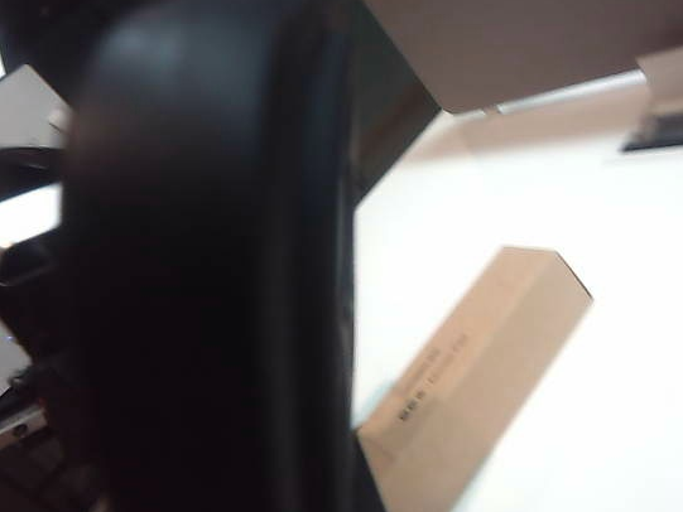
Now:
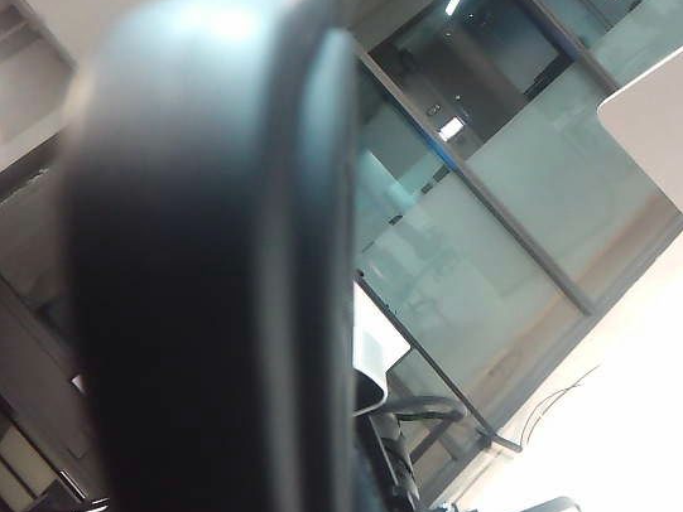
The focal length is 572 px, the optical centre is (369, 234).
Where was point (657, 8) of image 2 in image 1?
out of view
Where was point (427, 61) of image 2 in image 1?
out of view
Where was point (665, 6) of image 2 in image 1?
out of view
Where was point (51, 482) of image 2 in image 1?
out of view
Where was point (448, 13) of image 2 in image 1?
out of view
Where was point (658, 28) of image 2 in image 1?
out of view
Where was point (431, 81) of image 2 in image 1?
out of view
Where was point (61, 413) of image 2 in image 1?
out of view
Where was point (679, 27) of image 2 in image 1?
out of view
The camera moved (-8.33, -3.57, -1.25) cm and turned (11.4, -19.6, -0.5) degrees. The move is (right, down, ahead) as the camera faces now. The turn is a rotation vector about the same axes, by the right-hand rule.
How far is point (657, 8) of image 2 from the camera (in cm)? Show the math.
In image 1: out of view, so can't triangulate
Estimated depth ≈ 291.0 cm
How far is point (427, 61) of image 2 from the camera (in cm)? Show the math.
In image 1: out of view, so can't triangulate
Estimated depth ≈ 287.7 cm
